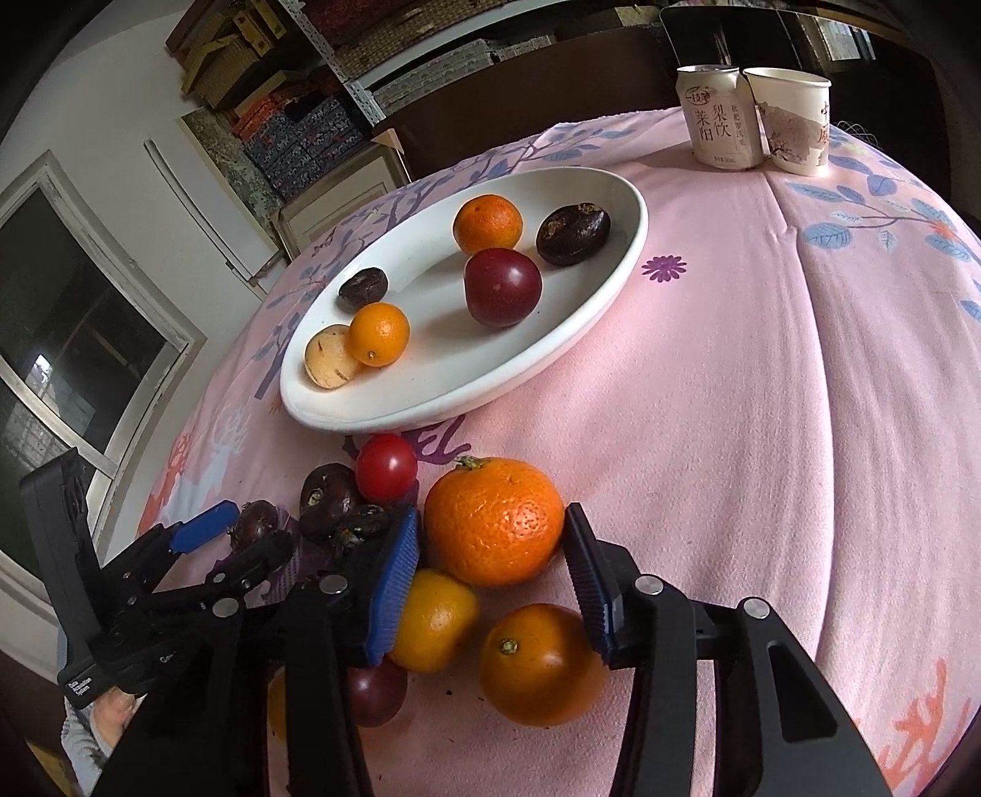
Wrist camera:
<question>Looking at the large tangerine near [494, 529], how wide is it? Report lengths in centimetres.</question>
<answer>My estimate is 4 centimetres.</answer>
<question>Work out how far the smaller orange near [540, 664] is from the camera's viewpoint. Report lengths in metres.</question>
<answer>Depth: 0.07 metres.</answer>
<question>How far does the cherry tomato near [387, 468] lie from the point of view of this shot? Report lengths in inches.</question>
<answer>About 6 inches from the camera.</answer>
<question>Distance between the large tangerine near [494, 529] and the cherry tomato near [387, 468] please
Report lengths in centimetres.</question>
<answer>It's about 7 centimetres.</answer>
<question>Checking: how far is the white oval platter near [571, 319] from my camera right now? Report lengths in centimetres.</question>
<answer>Around 13 centimetres.</answer>
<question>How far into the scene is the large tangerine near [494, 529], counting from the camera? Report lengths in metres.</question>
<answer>Roughly 0.10 metres from the viewpoint.</answer>
